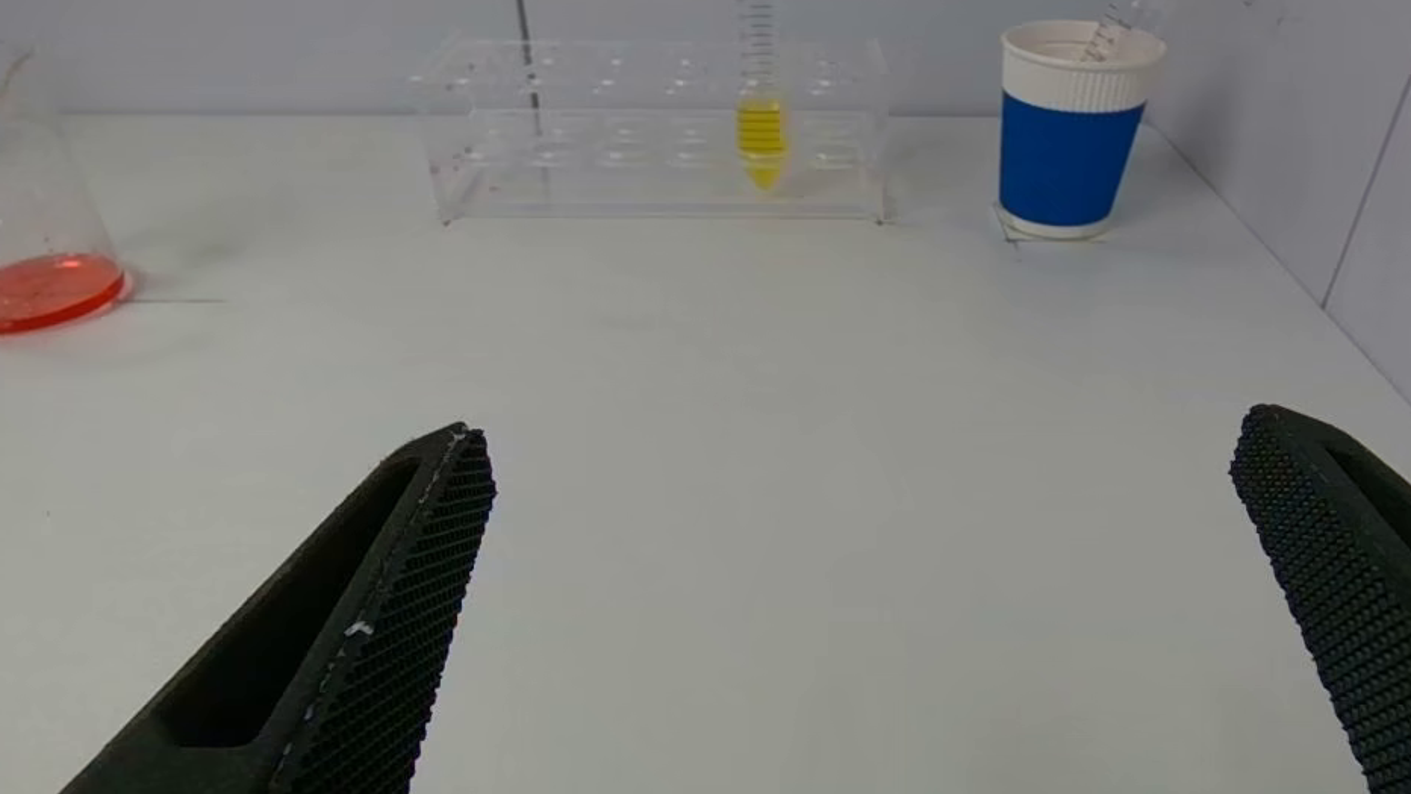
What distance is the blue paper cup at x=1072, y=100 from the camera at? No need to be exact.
The blue paper cup at x=1072, y=100 sits about 18 inches away.
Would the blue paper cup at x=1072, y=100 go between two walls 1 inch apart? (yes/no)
No
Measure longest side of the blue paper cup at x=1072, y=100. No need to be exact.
My estimate is 4 inches.
